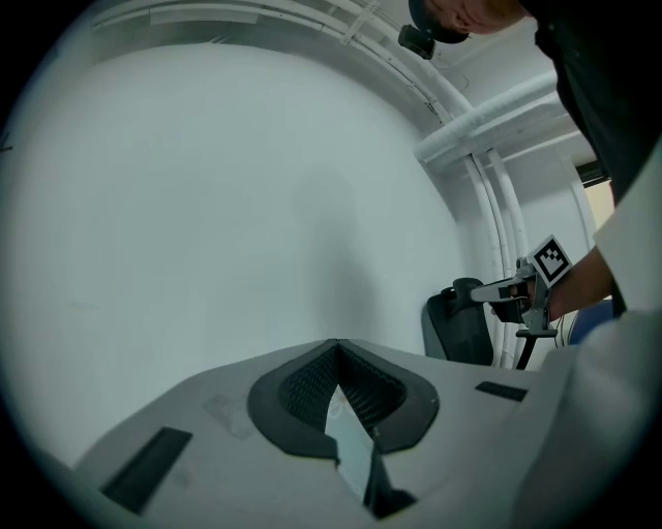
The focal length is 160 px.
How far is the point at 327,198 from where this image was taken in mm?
501

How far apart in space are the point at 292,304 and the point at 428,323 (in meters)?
0.622

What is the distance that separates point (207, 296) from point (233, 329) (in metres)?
0.098

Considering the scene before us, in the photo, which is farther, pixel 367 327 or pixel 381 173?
pixel 381 173

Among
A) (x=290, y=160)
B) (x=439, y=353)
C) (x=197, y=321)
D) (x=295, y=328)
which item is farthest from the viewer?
(x=439, y=353)

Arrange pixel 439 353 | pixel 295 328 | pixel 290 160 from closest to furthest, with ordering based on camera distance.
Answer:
1. pixel 295 328
2. pixel 290 160
3. pixel 439 353

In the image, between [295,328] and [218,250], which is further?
[295,328]

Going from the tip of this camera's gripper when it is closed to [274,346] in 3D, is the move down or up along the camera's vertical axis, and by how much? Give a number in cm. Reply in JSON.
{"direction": "down", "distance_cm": 16.0}

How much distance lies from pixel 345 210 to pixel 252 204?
0.304 meters

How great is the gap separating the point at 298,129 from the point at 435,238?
2.994ft

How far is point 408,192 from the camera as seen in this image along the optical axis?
29.85 inches

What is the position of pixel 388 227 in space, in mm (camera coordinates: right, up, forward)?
(236, 148, 627)

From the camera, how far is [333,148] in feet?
1.806

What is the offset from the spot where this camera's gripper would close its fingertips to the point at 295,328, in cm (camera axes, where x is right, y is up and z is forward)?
(-10.6, -12.0, 28.1)

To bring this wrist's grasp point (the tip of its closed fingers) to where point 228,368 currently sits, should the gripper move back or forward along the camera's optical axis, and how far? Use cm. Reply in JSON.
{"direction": "back", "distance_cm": 4.7}

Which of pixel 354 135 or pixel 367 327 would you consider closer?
pixel 367 327

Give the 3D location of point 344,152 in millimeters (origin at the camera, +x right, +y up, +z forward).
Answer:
(54, 467, 576)

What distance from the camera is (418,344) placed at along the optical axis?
63.3 centimetres

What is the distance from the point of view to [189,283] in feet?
0.927

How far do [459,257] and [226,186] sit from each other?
145.7 centimetres

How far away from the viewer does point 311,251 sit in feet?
1.470

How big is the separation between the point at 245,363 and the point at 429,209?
3.621ft

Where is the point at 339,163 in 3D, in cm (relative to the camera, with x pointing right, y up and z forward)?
(3.0, 39.0, 55.2)

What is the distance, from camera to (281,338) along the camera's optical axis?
36.8cm

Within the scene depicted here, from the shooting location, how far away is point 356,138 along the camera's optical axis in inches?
24.84

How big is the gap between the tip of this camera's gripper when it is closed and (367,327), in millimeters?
443

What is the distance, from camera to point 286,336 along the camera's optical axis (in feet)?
1.228
